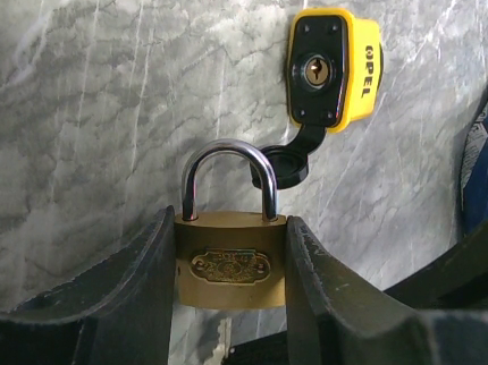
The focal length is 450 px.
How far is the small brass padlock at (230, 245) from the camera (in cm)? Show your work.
Real size: about 5.5 cm
Edge pixels: (230, 139), (230, 308)
Size in the image = 308 - 139 = 169 px
Distance = focal length * real size / size in the image = 450 * 5.5 / 169 = 14.6 cm
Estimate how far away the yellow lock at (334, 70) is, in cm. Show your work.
Real size: about 4.9 cm
Edge pixels: (334, 8), (334, 132)
Size in the image = 132 - 8 = 124 px
Distance = focal length * real size / size in the image = 450 * 4.9 / 124 = 17.8 cm
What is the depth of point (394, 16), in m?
0.258
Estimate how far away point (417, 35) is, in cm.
28.2
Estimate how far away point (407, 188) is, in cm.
29.5
